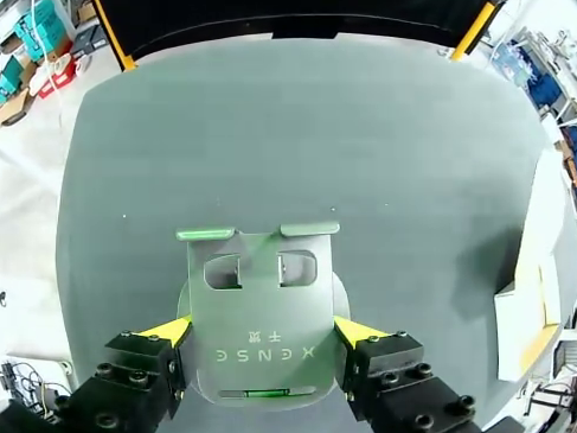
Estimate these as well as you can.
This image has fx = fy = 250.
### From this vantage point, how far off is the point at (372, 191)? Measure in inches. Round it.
10in.

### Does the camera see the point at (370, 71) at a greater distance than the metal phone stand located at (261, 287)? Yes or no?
Yes.

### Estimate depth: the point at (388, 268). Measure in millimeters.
240mm.

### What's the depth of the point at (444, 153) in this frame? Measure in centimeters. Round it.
30cm.

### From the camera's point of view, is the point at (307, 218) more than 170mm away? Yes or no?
Yes.

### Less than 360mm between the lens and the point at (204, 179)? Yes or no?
Yes.

